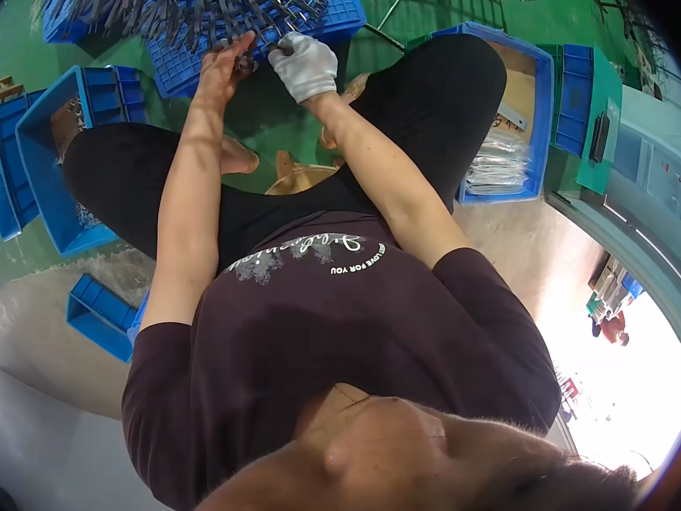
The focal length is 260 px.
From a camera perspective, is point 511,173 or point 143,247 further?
point 511,173

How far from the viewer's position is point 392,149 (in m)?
0.312

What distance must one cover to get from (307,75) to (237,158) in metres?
0.330

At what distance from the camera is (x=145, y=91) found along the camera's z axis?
17.98 inches

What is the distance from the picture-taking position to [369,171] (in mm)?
321

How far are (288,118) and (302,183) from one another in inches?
10.68

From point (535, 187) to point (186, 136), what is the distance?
79.2 centimetres

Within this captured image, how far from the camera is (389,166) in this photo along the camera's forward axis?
313mm

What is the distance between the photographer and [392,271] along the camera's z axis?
204mm

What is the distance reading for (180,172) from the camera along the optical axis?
0.275 m

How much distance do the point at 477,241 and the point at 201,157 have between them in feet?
3.488

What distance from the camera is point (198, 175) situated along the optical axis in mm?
285

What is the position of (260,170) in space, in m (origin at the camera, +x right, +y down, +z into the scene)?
(-0.213, -0.231, 0.661)

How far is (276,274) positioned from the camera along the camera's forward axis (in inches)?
8.45

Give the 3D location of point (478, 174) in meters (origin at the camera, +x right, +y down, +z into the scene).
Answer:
(0.318, -0.182, 0.519)

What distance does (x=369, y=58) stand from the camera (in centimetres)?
56.1

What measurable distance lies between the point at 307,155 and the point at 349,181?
34.7cm

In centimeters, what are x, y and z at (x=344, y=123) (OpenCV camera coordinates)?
(0.8, -17.4, 31.7)

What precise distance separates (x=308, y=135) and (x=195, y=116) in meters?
0.419
